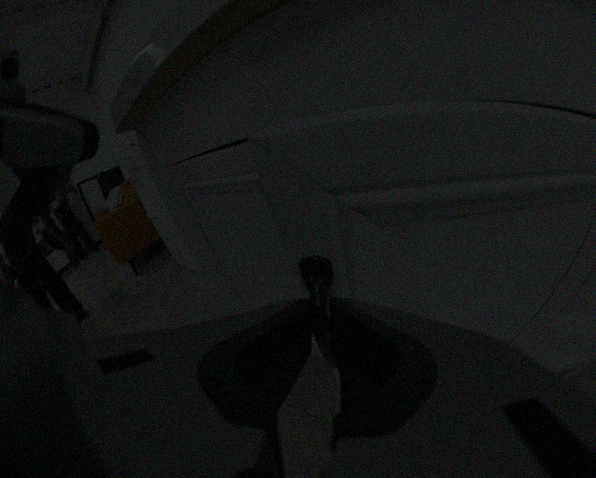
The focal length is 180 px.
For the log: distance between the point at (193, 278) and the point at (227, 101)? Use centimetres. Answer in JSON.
{"value_cm": 125.9}
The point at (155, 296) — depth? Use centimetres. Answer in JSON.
{"value_cm": 112.1}
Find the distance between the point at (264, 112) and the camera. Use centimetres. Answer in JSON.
{"value_cm": 13.9}
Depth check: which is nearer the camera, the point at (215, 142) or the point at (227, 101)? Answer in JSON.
{"value": "point at (227, 101)"}
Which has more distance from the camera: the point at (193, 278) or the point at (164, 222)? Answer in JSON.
{"value": "point at (193, 278)"}
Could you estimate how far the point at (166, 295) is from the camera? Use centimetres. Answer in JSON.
{"value_cm": 110.9}
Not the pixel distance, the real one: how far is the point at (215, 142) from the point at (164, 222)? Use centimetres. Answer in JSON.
{"value_cm": 109.1}
